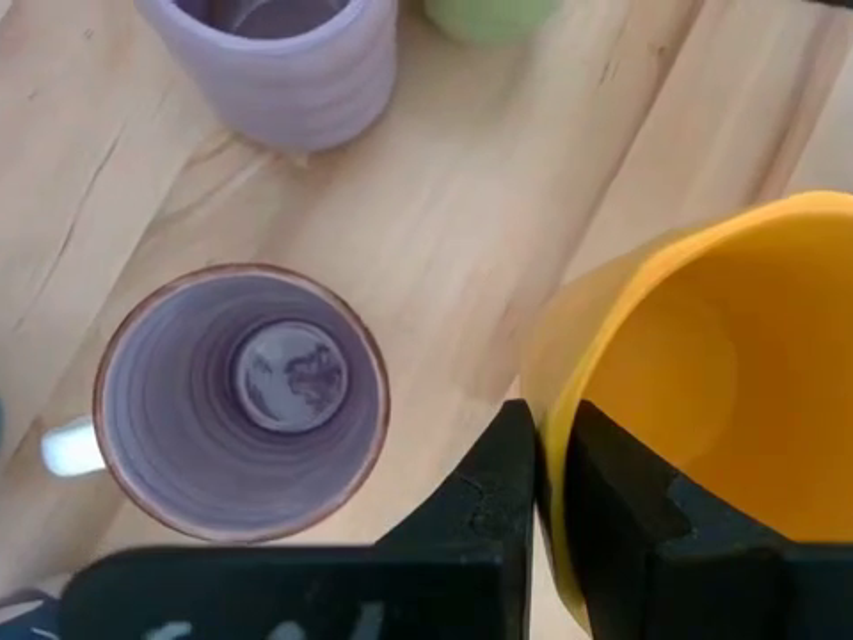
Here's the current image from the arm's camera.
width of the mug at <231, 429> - 85 millimetres.
